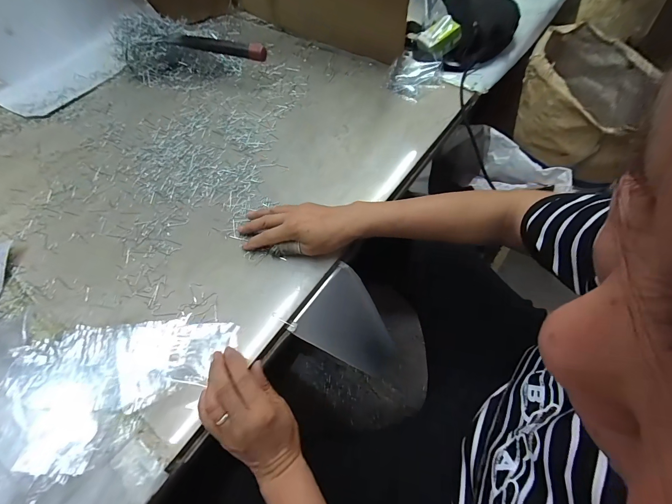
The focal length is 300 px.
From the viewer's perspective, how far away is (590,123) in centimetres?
71.0

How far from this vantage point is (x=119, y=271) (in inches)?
16.20

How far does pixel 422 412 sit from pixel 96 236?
58.1 centimetres

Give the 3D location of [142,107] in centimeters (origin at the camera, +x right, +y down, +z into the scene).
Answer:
(-39.0, -29.0, 59.9)

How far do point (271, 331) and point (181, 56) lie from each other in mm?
633

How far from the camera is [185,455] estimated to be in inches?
12.11

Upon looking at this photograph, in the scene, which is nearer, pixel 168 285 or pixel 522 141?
pixel 168 285

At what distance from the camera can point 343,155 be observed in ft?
1.70

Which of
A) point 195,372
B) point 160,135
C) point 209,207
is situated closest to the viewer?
point 195,372

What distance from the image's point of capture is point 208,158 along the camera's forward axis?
522mm

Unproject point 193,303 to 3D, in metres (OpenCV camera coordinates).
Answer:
(-0.185, 0.067, 0.385)

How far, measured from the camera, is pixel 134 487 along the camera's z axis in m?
0.29

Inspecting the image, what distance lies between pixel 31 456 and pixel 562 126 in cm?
108.4

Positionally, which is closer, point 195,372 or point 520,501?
point 520,501

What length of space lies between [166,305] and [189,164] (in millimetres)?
255

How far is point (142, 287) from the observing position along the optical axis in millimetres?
399

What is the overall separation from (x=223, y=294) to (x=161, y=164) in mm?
287

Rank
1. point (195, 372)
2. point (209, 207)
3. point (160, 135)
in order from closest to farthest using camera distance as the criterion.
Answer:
point (195, 372) < point (209, 207) < point (160, 135)

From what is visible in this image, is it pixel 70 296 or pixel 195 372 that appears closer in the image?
pixel 195 372

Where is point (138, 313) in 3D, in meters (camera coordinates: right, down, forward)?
(-0.252, 0.079, 0.379)

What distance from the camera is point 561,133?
2.442ft

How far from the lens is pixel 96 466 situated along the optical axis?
295 millimetres

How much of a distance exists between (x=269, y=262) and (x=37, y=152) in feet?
1.70
